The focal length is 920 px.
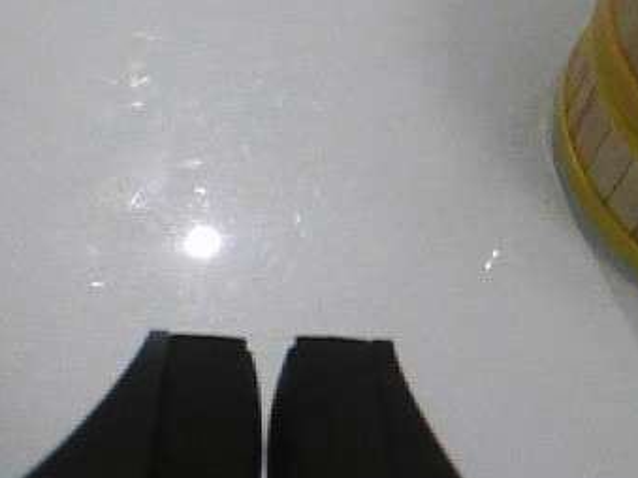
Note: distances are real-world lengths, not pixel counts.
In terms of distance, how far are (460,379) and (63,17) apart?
0.876 ft

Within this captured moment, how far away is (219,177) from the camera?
42.4cm

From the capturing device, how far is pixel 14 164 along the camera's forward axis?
1.364 ft

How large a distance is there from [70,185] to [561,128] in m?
0.231

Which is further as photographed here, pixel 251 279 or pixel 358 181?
pixel 358 181

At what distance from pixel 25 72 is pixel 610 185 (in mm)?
279

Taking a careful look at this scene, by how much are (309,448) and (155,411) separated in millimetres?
16

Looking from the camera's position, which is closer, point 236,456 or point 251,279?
point 236,456

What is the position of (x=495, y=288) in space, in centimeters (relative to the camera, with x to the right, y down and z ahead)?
(7.7, 2.1, 40.9)

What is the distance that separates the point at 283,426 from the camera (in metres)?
0.098

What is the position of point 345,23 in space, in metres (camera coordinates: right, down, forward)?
(0.014, -0.114, 0.483)

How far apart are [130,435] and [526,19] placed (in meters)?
0.447

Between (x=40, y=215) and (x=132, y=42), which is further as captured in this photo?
(x=132, y=42)

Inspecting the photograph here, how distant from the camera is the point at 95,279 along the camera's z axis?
391mm

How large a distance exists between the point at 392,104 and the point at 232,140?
3.27 inches

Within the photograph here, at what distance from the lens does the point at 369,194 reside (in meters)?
0.428

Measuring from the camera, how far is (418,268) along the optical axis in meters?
0.410

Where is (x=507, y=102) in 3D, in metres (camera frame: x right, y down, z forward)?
(0.094, -0.068, 0.465)

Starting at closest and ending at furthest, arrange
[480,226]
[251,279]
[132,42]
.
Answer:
1. [251,279]
2. [480,226]
3. [132,42]

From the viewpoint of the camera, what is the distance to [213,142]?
0.433 metres

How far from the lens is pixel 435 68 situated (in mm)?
472

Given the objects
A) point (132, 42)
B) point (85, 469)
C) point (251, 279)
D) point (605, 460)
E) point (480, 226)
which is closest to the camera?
point (85, 469)

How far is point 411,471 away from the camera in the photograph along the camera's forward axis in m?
0.091
